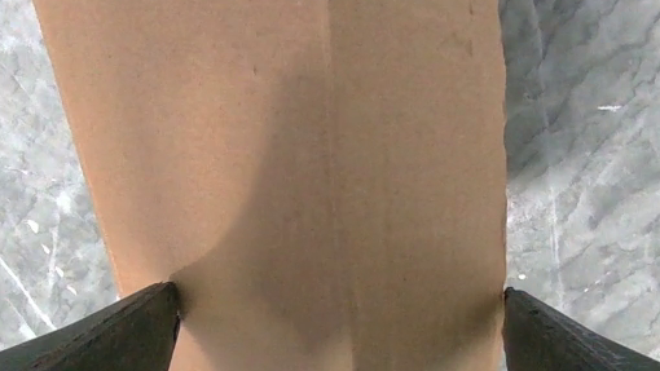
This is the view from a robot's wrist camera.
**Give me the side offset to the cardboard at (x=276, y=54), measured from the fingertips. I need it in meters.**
left: 0.008 m

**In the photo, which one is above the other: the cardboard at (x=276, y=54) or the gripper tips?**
the cardboard at (x=276, y=54)

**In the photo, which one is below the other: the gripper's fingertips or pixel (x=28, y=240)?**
the gripper's fingertips

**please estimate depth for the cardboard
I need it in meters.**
roughly 0.095 m

